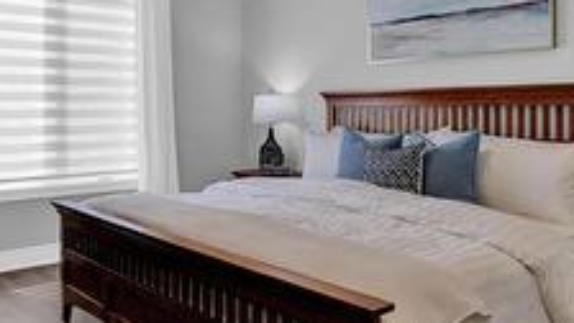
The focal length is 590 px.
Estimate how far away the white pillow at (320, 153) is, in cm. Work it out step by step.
Edges: (322, 129), (322, 178)
Physical span ≈ 30.9 cm
Span in the image = 178 - 129 = 49 px
Depth = focal length · physical span / span in the image = 590 · 30.9 / 49 = 372.1 cm
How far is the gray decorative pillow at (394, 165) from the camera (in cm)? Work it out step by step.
Edges: (363, 169), (424, 169)
Physical span ≈ 31.7 cm
Span in the image = 424 - 363 = 61 px
Depth = focal length · physical span / span in the image = 590 · 31.7 / 61 = 306.6 cm
